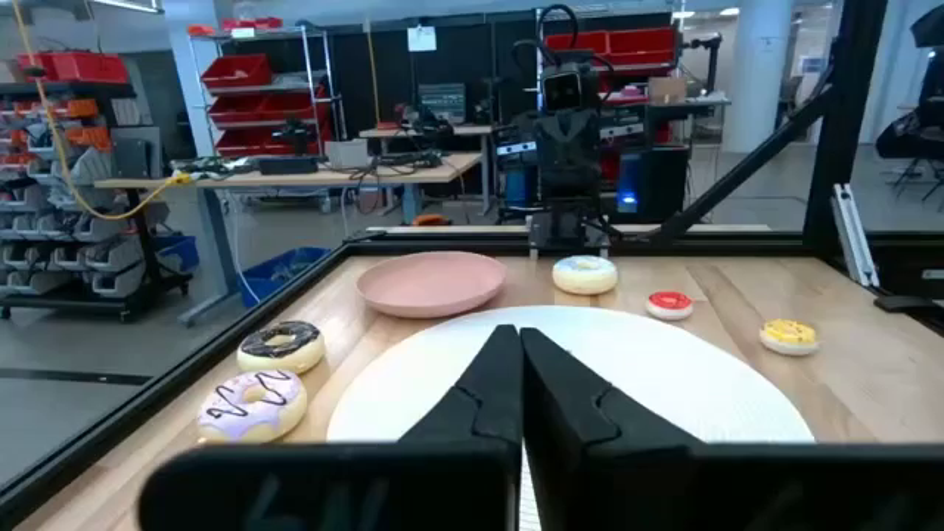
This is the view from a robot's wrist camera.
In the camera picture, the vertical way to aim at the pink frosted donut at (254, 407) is down.
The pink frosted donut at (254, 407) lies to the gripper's left.
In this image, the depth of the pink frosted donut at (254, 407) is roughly 36.5cm.
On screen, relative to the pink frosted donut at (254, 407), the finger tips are higher.
